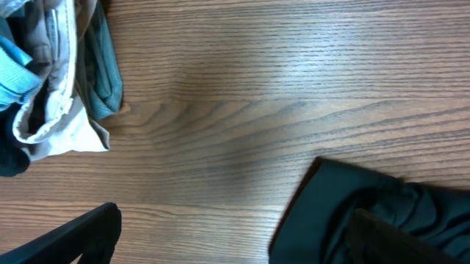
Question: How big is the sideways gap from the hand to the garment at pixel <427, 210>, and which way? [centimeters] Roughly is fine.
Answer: Right 19 centimeters

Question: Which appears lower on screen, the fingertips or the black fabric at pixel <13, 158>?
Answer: The fingertips

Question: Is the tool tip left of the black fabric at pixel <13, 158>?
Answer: No

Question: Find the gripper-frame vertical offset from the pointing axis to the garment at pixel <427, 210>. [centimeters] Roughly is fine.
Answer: Down 10 centimeters

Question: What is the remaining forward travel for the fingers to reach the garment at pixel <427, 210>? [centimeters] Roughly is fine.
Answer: 11 centimeters

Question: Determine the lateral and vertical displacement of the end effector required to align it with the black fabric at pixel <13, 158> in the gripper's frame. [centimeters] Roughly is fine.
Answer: Left 18 centimeters, down 3 centimeters

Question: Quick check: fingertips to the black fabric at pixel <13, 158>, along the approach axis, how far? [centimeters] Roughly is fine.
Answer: 9 centimeters

